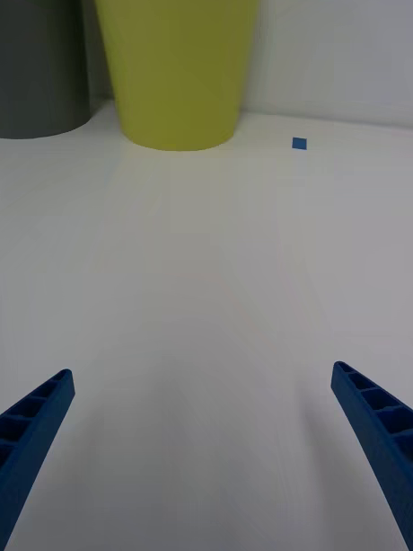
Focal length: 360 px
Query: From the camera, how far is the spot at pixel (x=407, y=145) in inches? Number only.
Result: 18.8
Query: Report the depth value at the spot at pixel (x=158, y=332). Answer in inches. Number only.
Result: 9.0
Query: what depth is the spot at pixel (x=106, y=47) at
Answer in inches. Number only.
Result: 15.5
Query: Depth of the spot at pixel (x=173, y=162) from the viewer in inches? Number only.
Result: 16.4
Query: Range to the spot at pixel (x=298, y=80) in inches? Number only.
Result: 20.0
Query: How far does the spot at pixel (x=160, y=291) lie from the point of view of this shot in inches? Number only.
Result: 10.1
